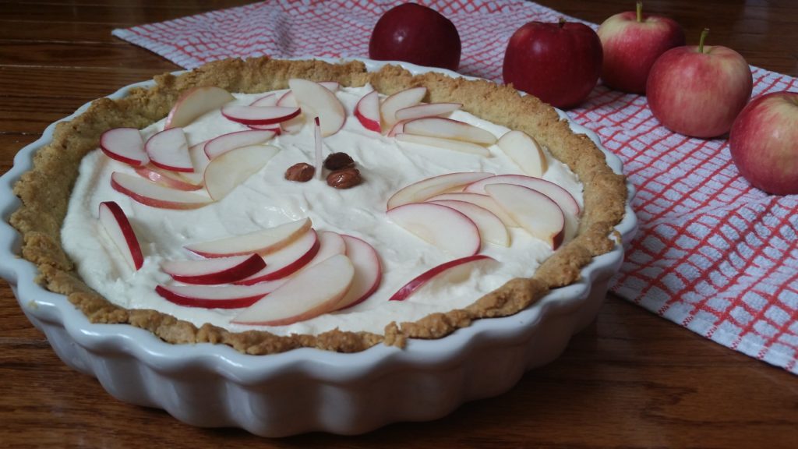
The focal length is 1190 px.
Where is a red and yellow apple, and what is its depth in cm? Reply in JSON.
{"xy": [699, 89], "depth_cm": 65.2}
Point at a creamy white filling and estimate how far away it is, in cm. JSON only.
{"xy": [293, 206], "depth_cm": 51.8}
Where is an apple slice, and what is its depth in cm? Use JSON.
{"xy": [217, 295], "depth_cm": 45.6}
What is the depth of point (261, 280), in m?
0.468
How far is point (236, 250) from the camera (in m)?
0.482
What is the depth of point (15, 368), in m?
0.475
